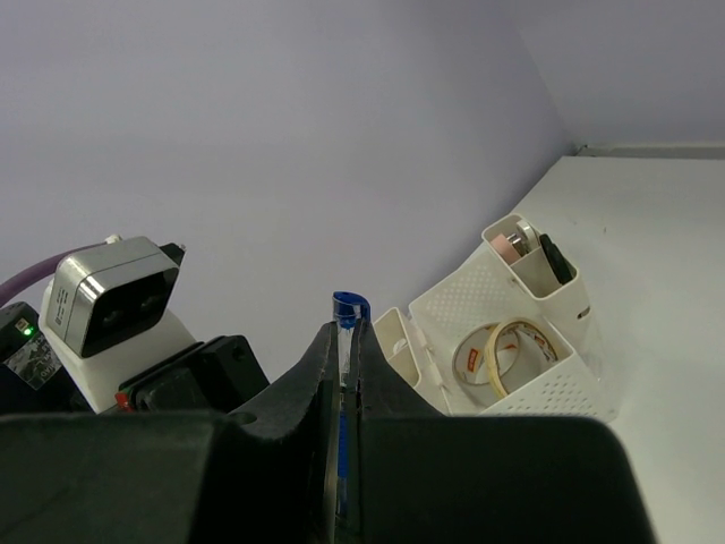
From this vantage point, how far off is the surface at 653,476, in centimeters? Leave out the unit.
35.3

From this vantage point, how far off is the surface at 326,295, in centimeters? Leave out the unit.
66.7

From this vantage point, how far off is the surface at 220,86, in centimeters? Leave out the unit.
54.3

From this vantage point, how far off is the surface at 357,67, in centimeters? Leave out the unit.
60.1

